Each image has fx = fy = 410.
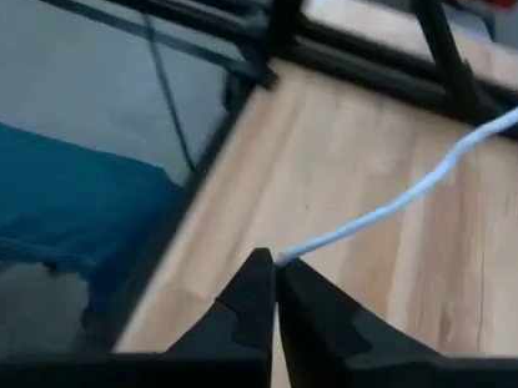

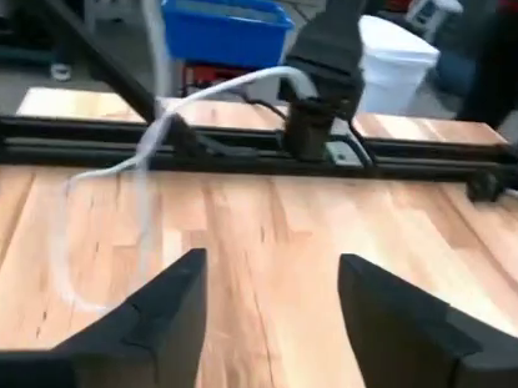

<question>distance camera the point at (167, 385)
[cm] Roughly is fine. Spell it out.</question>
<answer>Seven centimetres</answer>
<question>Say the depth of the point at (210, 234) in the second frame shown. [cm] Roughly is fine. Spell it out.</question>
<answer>Thirty-nine centimetres</answer>
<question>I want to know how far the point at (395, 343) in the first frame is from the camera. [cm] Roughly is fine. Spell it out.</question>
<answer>Six centimetres</answer>
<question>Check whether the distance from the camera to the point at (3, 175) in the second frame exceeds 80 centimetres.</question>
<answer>No</answer>
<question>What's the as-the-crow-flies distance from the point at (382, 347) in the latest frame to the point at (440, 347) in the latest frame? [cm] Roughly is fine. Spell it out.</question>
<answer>Two centimetres</answer>
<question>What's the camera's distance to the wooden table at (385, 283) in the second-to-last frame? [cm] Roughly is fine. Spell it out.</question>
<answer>Thirty-five centimetres</answer>
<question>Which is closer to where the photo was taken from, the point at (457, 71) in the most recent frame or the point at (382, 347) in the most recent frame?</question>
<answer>The point at (382, 347) in the most recent frame</answer>
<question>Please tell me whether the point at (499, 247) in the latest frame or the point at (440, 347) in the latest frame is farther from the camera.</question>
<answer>The point at (499, 247) in the latest frame</answer>
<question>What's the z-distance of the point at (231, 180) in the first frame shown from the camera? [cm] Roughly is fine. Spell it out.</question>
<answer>Thirty-eight centimetres</answer>
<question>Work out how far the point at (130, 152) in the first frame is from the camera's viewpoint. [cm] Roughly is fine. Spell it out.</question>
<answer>One hundred twenty-eight centimetres</answer>
